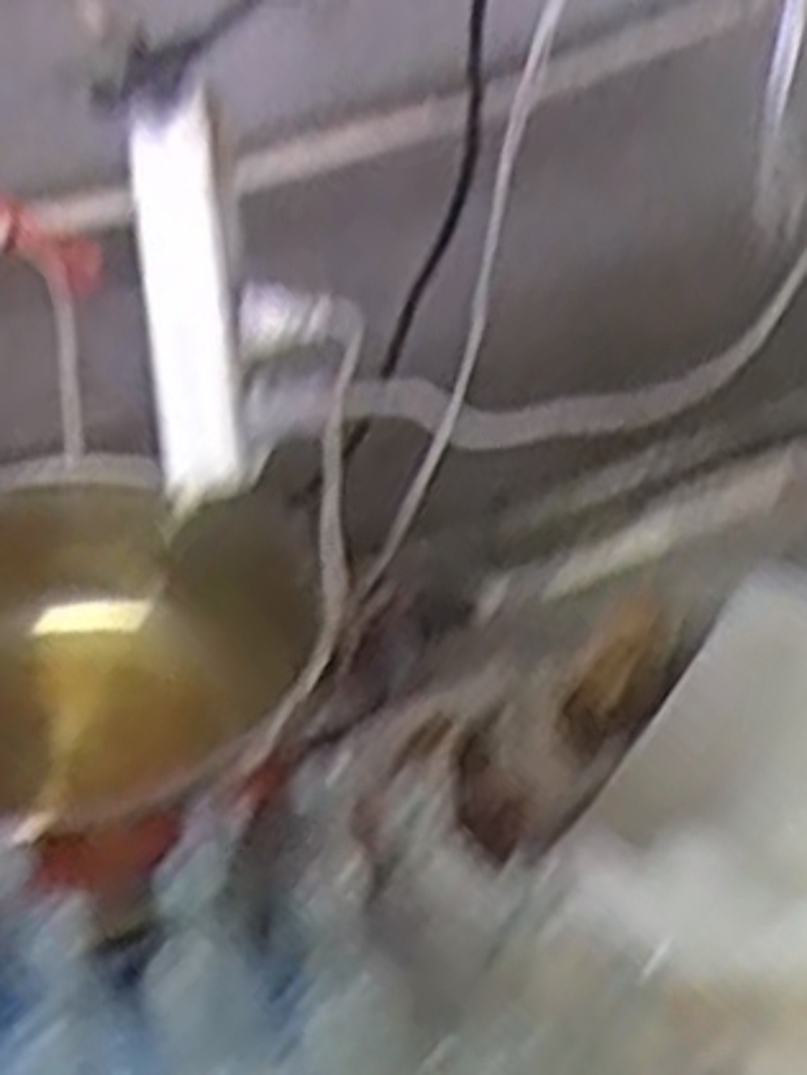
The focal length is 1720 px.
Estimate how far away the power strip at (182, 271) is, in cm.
76.7
